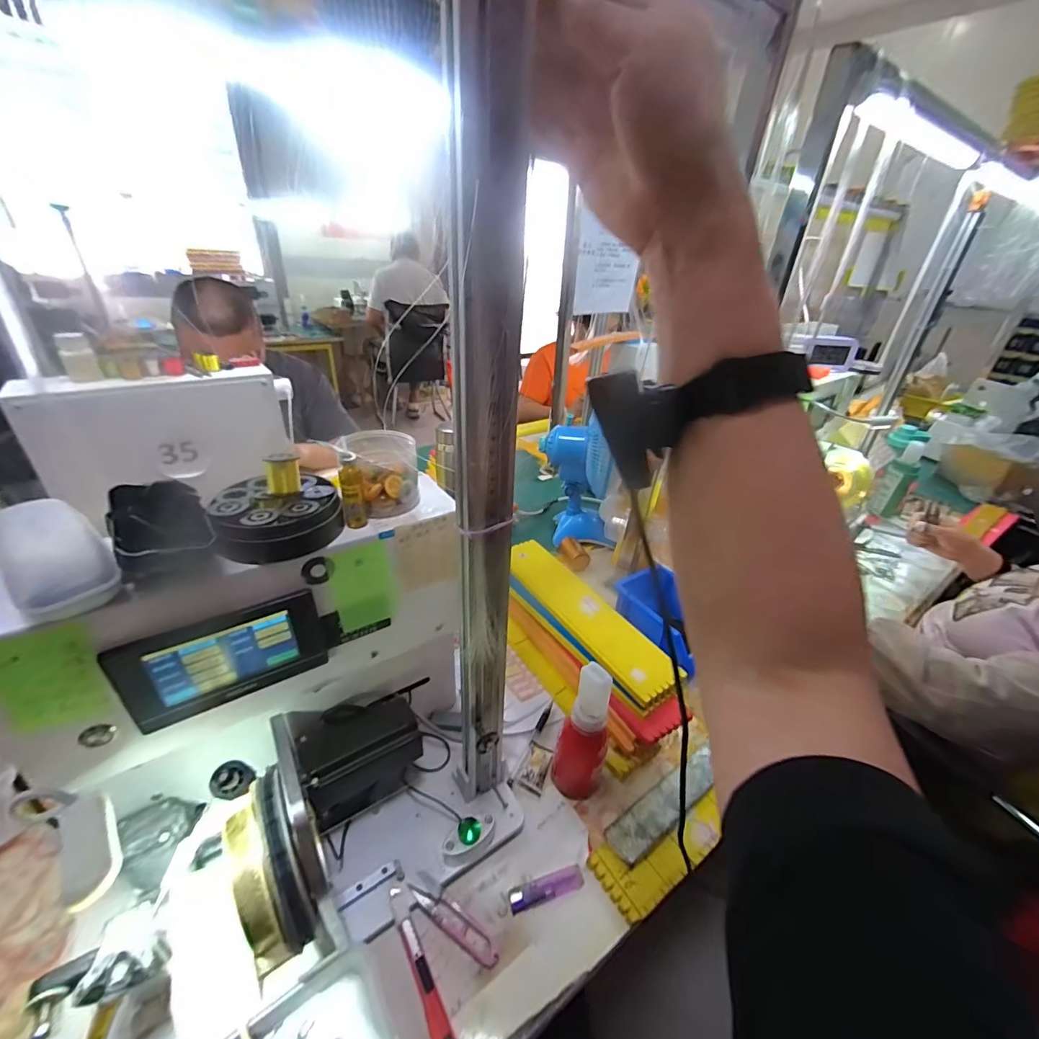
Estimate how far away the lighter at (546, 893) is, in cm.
46.6
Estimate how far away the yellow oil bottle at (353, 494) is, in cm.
38.5
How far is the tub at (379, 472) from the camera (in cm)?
40.5
